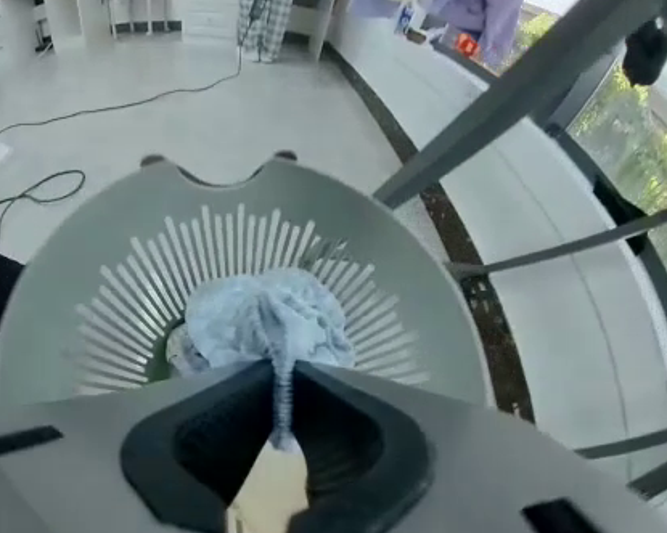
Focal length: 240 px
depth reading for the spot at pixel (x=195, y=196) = 20.6 centimeters.
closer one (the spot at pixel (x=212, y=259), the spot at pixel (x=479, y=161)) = The spot at pixel (x=212, y=259).
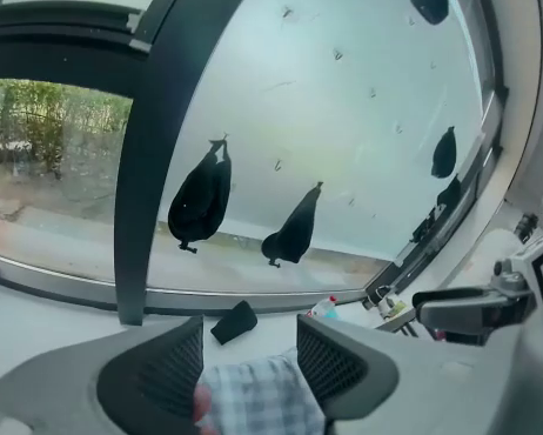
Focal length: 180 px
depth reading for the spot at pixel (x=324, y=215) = 63.2 centimeters.
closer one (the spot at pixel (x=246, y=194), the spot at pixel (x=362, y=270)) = The spot at pixel (x=246, y=194).
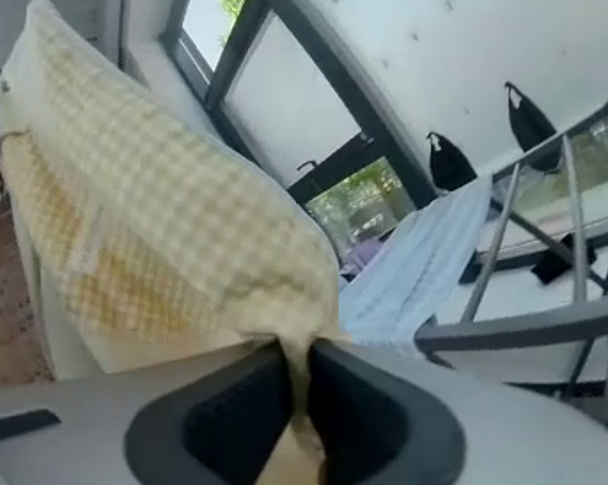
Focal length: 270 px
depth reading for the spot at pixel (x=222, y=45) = 127.8 centimeters.
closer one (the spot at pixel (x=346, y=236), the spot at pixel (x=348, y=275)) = The spot at pixel (x=348, y=275).
